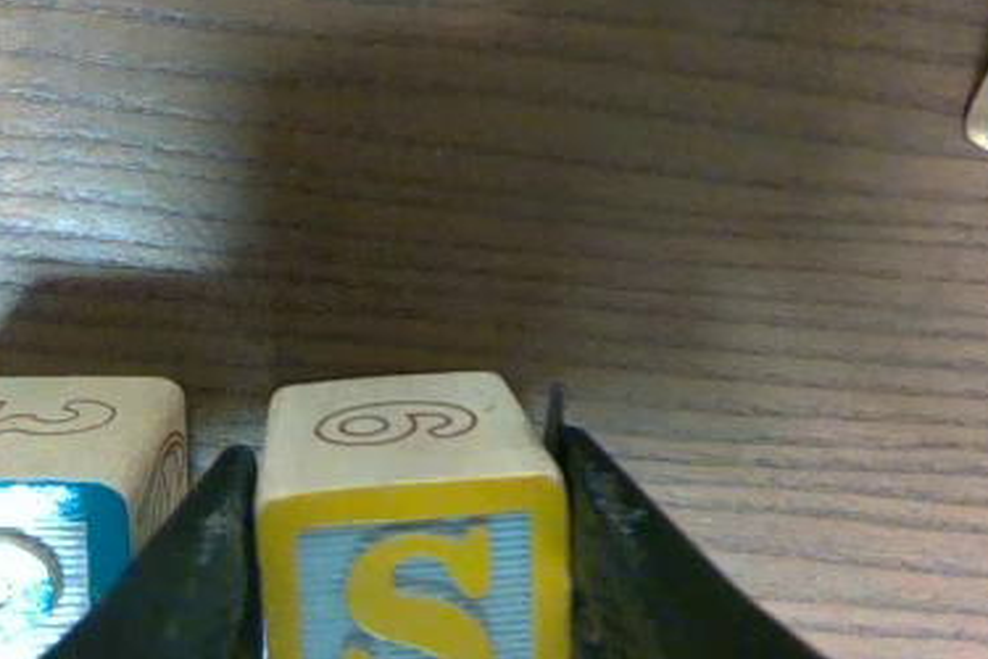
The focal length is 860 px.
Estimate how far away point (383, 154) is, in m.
0.106
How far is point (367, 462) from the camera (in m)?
0.085
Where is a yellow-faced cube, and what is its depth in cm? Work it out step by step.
Pixel: (409, 499)
Edges: (259, 528), (567, 528)
Size in the image = 567 - 259 = 308 px
Actual size ≈ 2.9 cm
Depth = focal length · actual size / size in the image = 860 · 2.9 / 308 = 8.1 cm
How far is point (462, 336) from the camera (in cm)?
11.0
